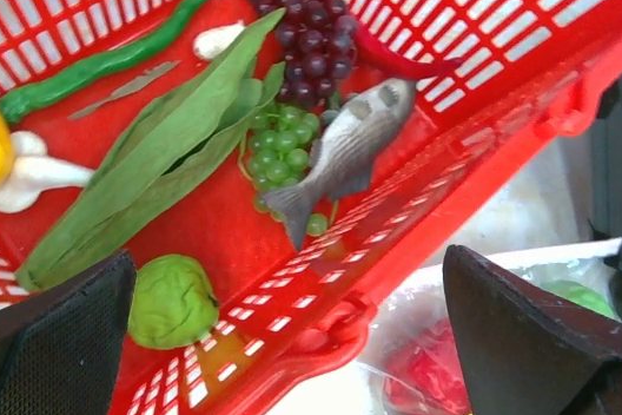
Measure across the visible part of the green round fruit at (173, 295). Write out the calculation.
Real size ≈ 6.6 cm
Opposite edges: (173, 255), (173, 348)
Size in the image = 348 - 255 = 93 px
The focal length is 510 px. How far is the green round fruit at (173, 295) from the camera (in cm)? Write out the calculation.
Depth = focal length * real size / size in the image = 510 * 6.6 / 93 = 36.2 cm
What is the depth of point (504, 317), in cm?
10.5
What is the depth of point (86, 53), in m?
0.446
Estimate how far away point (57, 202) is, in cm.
41.0
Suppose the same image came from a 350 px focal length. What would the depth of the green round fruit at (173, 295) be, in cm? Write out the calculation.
Depth = focal length * real size / size in the image = 350 * 6.6 / 93 = 24.8 cm
